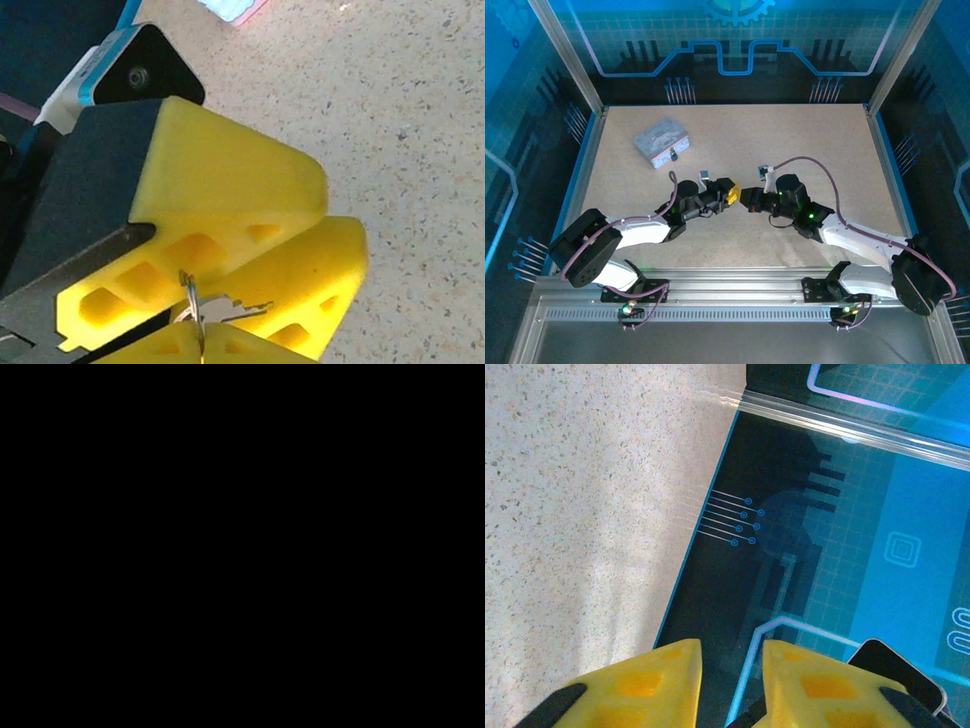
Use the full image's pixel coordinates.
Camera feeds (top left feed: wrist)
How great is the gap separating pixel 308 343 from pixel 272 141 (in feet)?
0.179

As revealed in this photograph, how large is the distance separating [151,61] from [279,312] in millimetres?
107

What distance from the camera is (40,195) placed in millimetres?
117

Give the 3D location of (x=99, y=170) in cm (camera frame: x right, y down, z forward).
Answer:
(-3.0, -0.2, 9.8)

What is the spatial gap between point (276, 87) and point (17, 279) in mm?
313

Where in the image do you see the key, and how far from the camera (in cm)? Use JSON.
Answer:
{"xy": [234, 303], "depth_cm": 11.9}

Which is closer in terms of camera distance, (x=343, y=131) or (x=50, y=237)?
(x=50, y=237)

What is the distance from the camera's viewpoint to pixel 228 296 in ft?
0.392

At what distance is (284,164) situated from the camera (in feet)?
0.320

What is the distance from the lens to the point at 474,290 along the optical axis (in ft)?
0.758

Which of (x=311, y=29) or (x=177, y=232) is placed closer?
(x=177, y=232)

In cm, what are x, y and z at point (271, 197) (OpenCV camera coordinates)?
(0.5, 0.3, 9.2)

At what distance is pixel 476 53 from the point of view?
27.0cm

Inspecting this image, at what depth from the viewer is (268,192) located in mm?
92

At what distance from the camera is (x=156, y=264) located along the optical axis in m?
0.092

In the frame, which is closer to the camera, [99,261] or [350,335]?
[99,261]

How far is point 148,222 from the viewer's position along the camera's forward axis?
8.5cm

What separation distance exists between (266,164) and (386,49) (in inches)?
9.87
